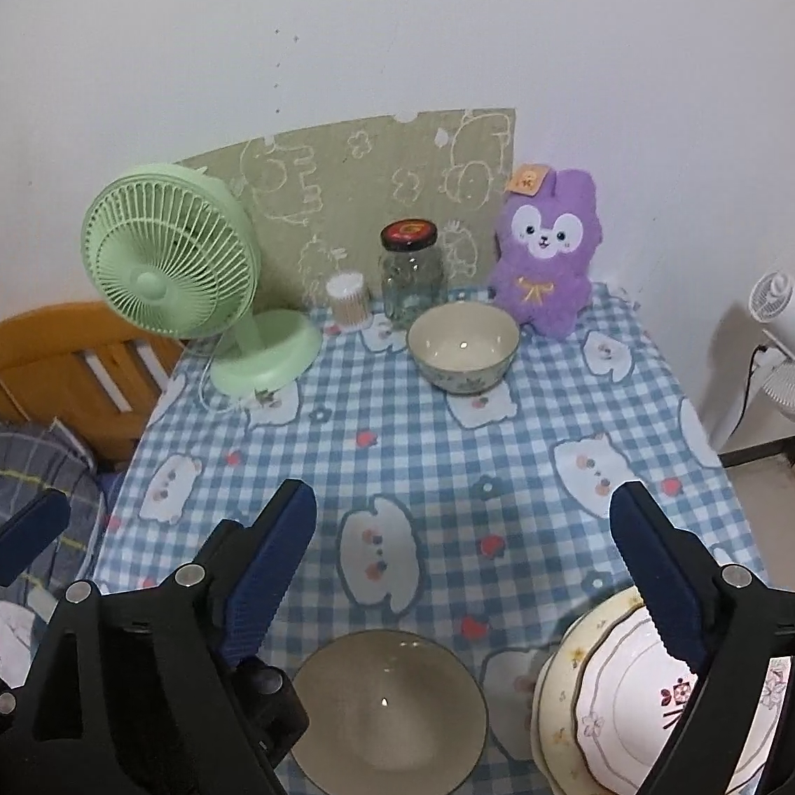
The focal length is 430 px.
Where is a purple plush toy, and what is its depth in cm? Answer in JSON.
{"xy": [548, 236], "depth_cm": 50.9}
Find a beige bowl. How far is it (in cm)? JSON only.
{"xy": [463, 347], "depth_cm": 51.6}
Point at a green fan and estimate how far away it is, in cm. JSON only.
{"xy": [171, 249], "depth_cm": 31.8}
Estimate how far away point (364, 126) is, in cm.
47.4
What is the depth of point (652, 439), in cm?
44.0
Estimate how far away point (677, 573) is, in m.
0.075
